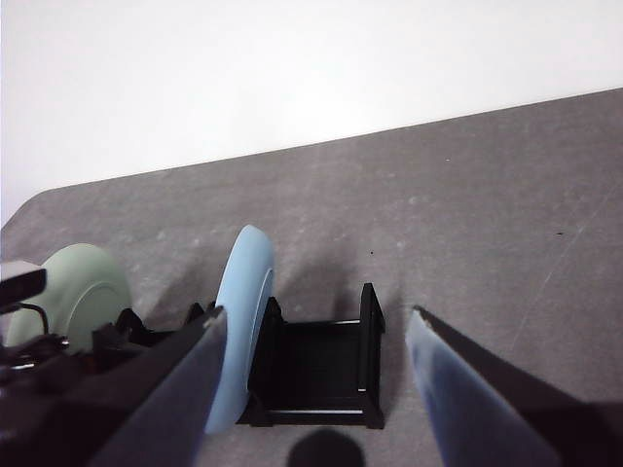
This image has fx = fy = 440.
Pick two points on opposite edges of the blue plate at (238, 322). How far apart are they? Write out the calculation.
True size ≈ 18.4 cm
Edges: (213, 433), (258, 230)
Size in pixels = √((258 - 213)² + (433 - 230)²) = 208 px
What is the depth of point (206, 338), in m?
0.108
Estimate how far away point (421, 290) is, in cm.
52.3
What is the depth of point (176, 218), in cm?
76.6
